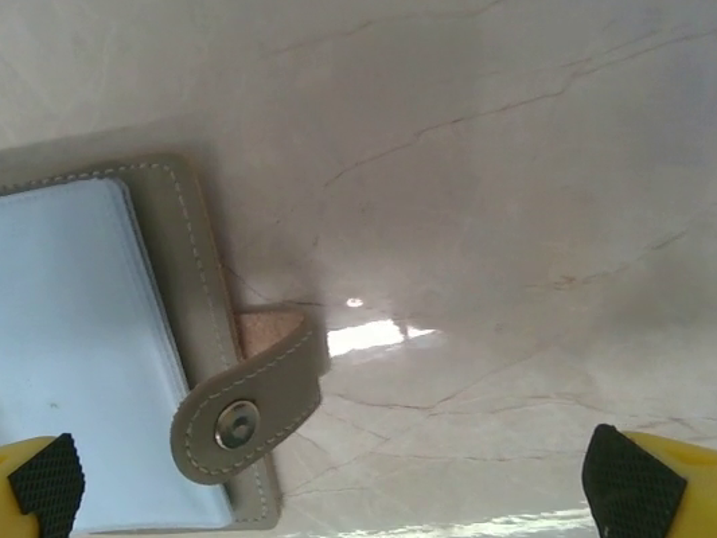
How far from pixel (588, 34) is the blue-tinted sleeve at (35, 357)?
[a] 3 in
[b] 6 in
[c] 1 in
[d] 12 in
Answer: b
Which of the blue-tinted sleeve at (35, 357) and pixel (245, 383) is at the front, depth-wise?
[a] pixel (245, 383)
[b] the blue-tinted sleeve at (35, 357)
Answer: a
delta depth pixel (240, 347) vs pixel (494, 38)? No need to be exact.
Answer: 1 in
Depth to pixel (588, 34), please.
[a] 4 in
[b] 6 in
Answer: a
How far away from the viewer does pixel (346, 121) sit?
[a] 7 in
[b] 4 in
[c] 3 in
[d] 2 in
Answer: b
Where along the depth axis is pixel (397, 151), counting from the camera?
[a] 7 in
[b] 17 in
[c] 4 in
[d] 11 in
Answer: c
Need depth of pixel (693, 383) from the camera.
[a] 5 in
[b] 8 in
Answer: a
